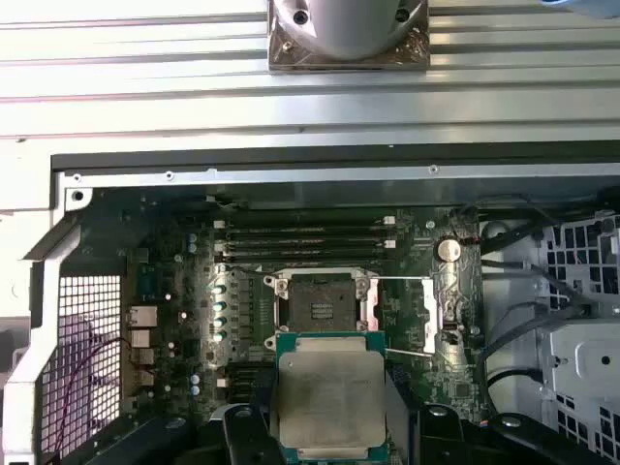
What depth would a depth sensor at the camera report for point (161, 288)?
~0.344 metres
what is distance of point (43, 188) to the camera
~0.203 metres
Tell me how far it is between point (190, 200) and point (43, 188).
~0.114 metres
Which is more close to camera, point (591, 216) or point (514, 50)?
Point (591, 216)
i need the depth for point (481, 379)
~0.326 metres
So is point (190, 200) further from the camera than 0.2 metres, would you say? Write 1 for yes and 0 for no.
1
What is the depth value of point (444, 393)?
~0.333 metres
